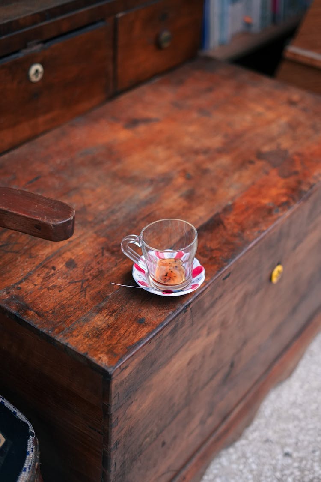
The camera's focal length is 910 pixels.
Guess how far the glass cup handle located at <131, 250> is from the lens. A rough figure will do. 1.2 m
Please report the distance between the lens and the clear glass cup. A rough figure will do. 1.2 m
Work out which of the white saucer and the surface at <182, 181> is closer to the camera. The white saucer
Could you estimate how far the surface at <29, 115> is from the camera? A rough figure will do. 1.5 m
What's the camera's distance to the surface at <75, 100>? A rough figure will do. 1.6 m
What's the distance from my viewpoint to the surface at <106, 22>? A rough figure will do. 1.6 m
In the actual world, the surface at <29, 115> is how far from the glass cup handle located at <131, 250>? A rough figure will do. 0.4 m
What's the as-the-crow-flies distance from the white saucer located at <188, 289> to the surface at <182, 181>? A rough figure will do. 0.3 m
